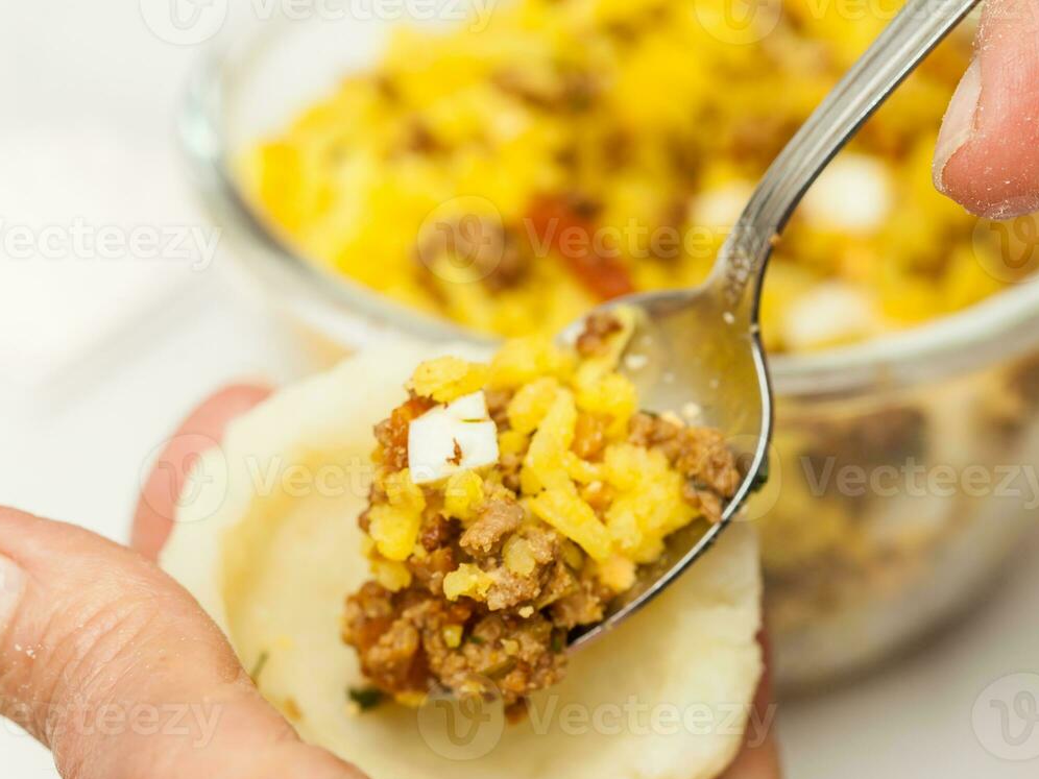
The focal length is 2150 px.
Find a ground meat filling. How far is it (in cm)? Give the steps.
Pixel: (516, 516)
Endpoints: (354, 698), (633, 394)
Apparent size = √((633 - 354)² + (698 - 394)²) = 413 px
Real size ≈ 5.3 cm
Distance from the camera = focal length · real size / apparent size = 2150 · 5.3 / 413 = 27.6 cm
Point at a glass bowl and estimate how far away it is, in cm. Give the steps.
Pixel: (846, 414)
Endpoints: (179, 123), (1022, 529)
Apparent size = √((1022 - 179)² + (529 - 123)²) = 936 px
Real size ≈ 15.1 cm
Distance from the camera = focal length · real size / apparent size = 2150 · 15.1 / 936 = 34.7 cm
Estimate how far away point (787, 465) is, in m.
0.337
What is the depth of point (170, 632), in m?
0.252
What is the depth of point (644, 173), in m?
0.388
